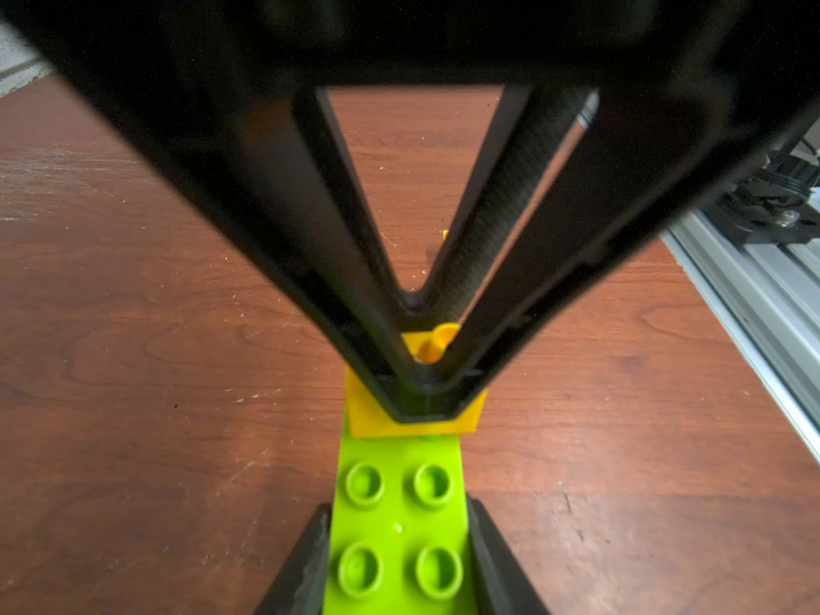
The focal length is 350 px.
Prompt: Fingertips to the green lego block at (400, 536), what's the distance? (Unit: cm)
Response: 1.0 centimetres.

